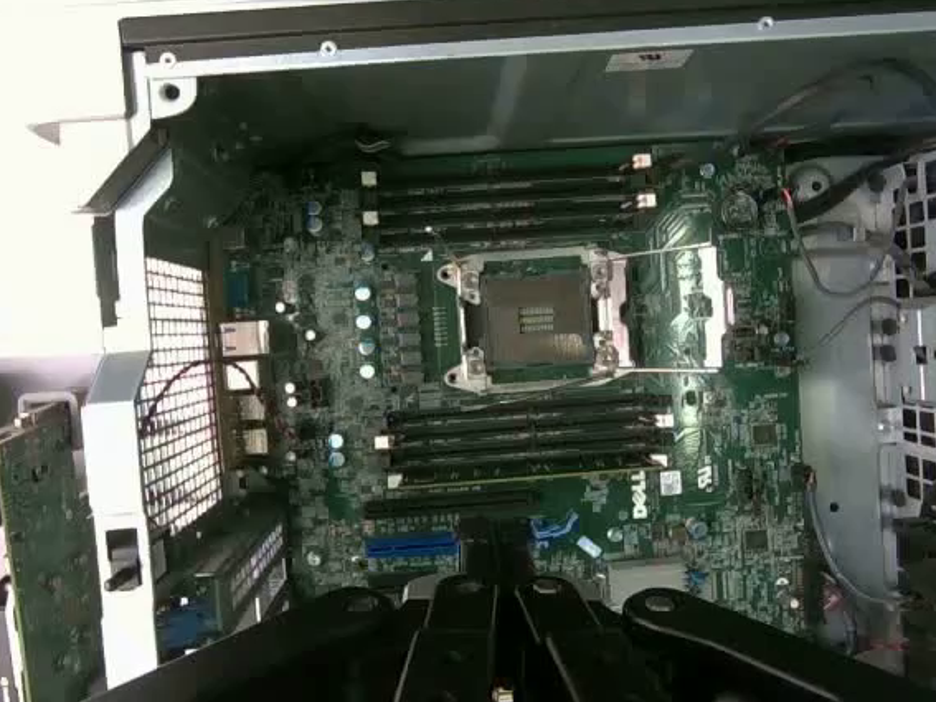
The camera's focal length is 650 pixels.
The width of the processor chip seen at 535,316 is 6 cm.
